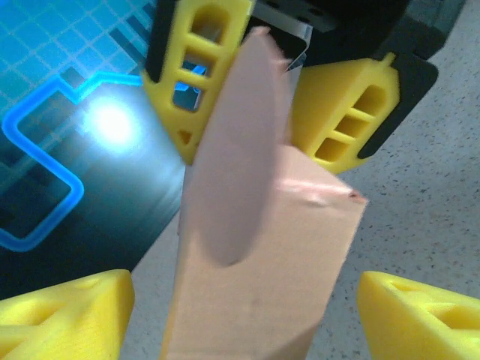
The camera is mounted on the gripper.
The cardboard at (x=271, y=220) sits 3.7cm from the gripper's fingertips.
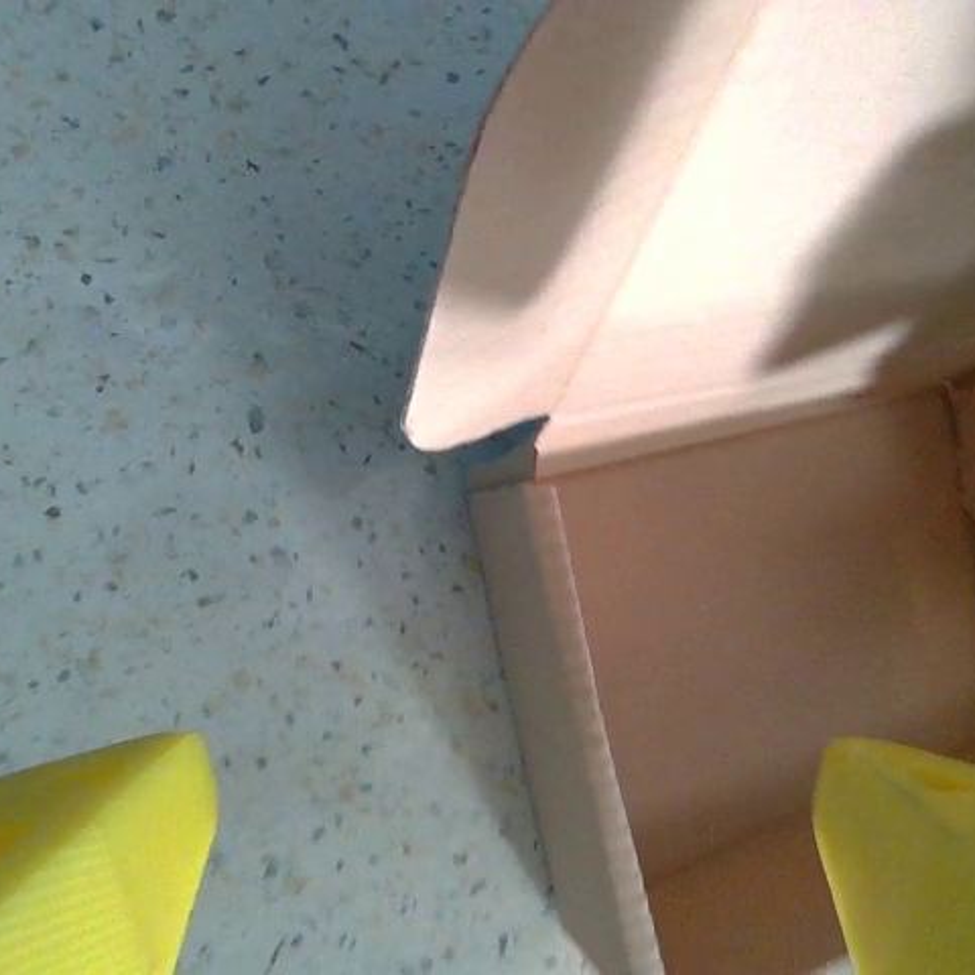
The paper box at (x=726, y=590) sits 11.8cm from the gripper's fingertips.
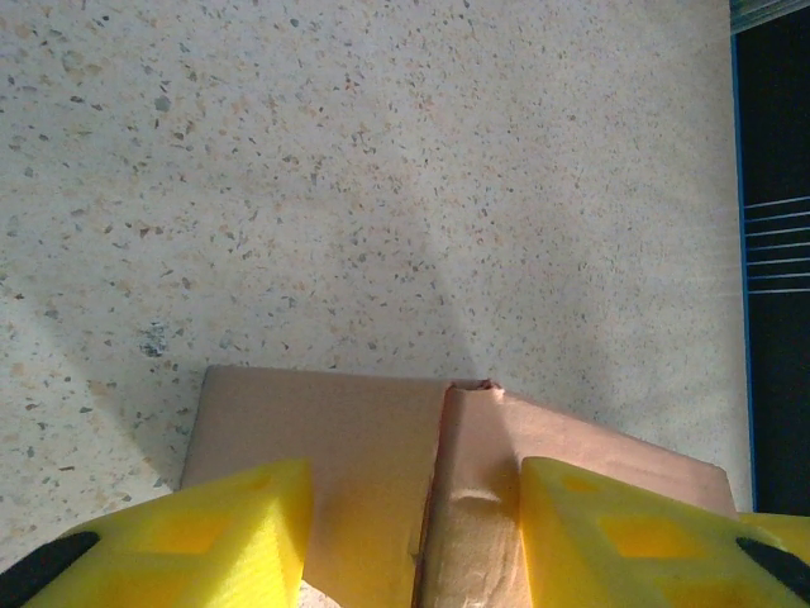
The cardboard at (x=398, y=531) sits 1.3cm from the gripper's fingertips.
